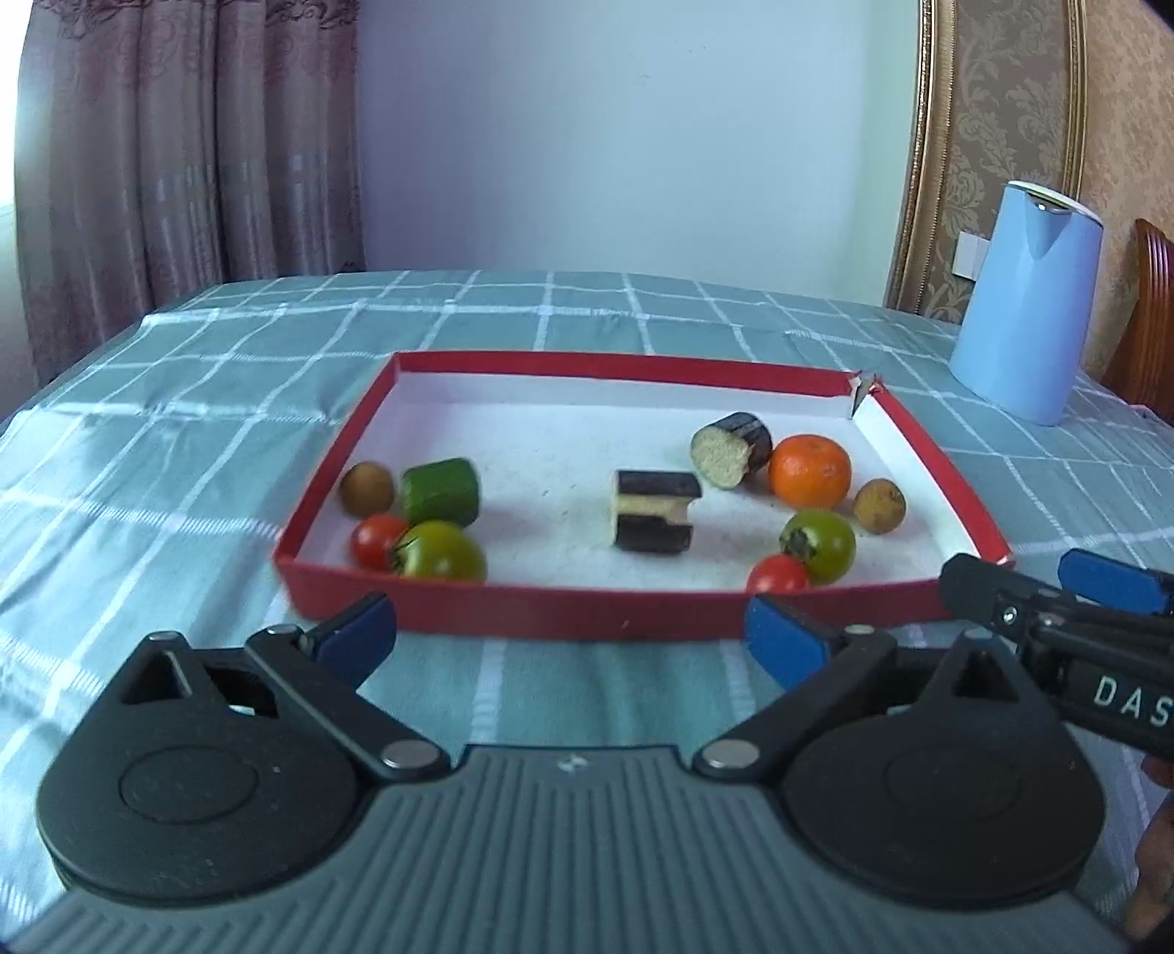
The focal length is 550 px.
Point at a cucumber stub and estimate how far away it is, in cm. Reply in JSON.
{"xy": [446, 488], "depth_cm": 22.5}
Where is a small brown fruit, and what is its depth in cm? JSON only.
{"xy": [878, 508], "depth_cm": 24.6}
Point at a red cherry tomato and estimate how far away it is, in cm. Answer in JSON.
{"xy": [776, 574], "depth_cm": 20.2}
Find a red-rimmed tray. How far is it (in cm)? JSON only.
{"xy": [548, 425], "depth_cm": 32.2}
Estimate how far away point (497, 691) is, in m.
0.178
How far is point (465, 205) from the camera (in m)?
1.145
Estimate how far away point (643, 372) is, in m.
0.339
